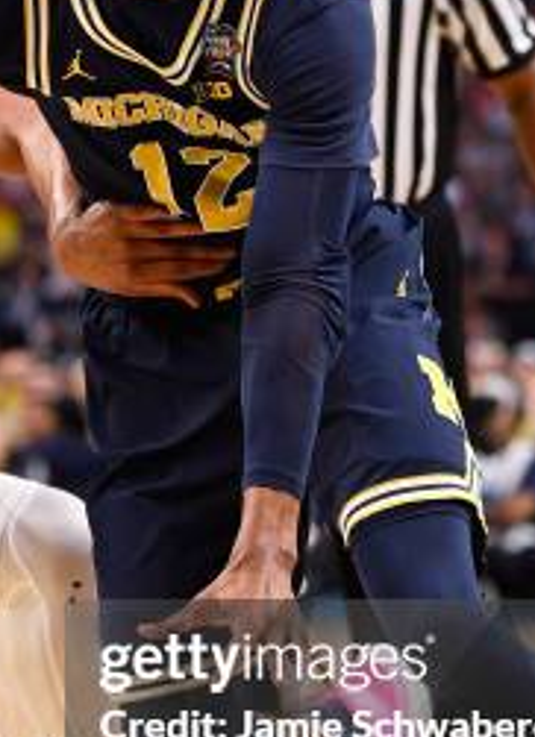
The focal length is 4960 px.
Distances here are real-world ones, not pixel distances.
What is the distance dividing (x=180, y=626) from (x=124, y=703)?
3.08ft

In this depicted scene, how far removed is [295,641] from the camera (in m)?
6.87

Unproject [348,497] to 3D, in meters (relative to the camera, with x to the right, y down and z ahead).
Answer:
(0.12, 0.19, 7.31)

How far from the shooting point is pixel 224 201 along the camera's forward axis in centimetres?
730

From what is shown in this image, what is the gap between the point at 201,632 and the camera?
7.05 meters

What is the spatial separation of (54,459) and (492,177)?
1177 centimetres

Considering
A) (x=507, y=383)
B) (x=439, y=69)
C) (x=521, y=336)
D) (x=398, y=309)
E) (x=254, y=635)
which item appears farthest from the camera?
(x=521, y=336)

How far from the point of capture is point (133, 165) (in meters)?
7.32

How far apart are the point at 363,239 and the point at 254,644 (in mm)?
1253

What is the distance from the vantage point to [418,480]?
725 cm

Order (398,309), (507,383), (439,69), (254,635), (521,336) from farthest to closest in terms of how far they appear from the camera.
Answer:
(521,336) > (507,383) > (439,69) > (398,309) > (254,635)

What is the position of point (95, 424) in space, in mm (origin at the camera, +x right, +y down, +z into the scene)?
(-272, 88, 7849)

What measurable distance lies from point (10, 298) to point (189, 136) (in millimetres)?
22852

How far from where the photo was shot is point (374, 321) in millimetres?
7546

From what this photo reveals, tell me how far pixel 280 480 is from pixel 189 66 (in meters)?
0.71

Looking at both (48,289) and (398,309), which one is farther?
(48,289)

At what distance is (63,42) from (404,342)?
803 millimetres

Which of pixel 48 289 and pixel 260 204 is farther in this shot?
pixel 48 289

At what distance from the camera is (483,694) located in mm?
6951

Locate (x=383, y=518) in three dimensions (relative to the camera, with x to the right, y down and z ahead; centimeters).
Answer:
(17, 22, 722)

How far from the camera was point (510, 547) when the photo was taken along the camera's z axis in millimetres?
19562

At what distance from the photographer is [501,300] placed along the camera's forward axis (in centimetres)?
2874

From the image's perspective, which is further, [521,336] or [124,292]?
[521,336]
